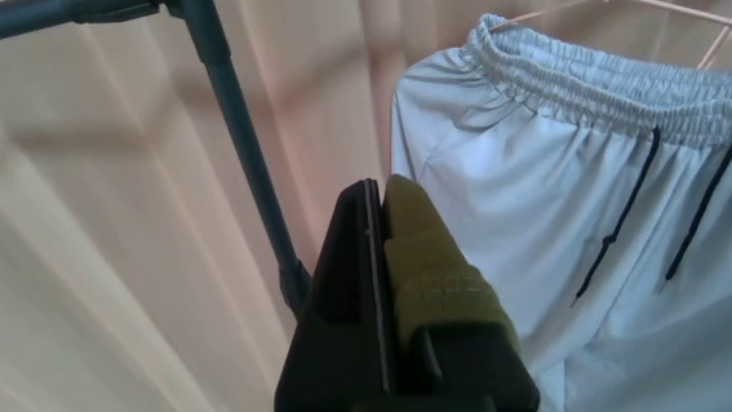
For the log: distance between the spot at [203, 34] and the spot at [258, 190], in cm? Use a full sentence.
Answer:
The distance separating the spot at [203, 34] and the spot at [258, 190] is roughly 12.1 centimeters.
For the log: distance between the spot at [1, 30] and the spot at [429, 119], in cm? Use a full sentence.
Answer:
The distance separating the spot at [1, 30] and the spot at [429, 119] is roughly 30.1 centimeters.
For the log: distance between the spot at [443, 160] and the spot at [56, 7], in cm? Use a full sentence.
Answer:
The distance separating the spot at [443, 160] and the spot at [56, 7] is roughly 28.9 centimeters.
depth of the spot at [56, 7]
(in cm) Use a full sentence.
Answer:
As far as I can tell, the spot at [56, 7] is 23.6 centimeters from the camera.
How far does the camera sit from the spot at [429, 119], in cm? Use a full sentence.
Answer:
Seen from the camera, the spot at [429, 119] lies at a depth of 36.6 centimeters.
